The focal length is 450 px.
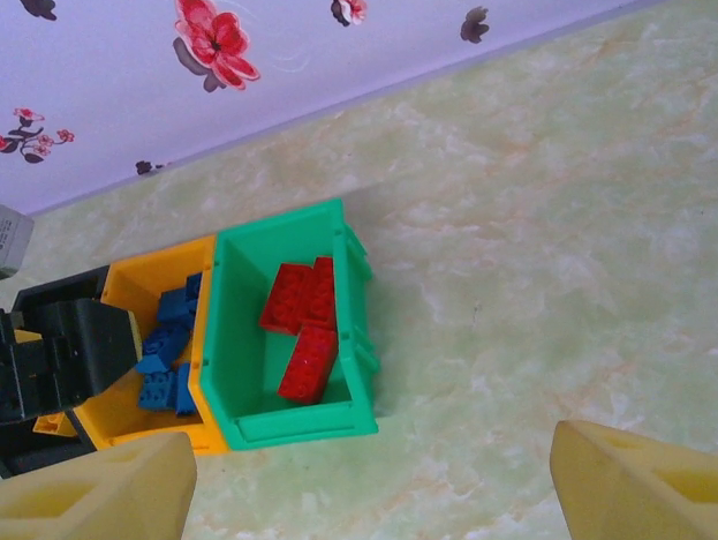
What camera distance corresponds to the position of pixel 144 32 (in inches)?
19.37

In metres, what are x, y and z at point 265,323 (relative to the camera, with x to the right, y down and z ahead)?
(-0.084, 0.048, 0.403)

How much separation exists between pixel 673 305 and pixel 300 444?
0.304 metres

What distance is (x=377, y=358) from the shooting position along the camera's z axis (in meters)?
0.374

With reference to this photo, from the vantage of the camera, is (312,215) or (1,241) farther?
(312,215)

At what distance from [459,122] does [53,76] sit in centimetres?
47.7

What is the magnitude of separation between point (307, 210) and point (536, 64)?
305 millimetres

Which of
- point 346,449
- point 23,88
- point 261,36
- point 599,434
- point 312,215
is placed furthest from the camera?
point 23,88

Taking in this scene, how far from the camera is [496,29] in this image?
0.509 m

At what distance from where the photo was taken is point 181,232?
0.545 metres

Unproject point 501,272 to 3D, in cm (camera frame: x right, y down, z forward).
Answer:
(12.1, 0.2, 37.8)

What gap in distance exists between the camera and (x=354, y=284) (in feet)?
1.185

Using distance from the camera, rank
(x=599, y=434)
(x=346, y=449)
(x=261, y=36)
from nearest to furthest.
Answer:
(x=599, y=434) → (x=346, y=449) → (x=261, y=36)

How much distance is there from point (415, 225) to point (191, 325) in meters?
0.241

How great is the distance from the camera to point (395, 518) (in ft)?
1.040

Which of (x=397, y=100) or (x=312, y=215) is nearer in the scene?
(x=312, y=215)

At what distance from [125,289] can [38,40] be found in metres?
0.305

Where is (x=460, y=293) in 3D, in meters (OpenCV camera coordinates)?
(0.086, 0.020, 0.382)

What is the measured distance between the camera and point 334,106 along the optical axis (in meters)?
0.566

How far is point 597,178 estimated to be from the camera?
389 millimetres

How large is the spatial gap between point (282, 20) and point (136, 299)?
33.5 centimetres

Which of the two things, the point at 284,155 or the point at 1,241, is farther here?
the point at 284,155

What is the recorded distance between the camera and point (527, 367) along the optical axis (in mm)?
335
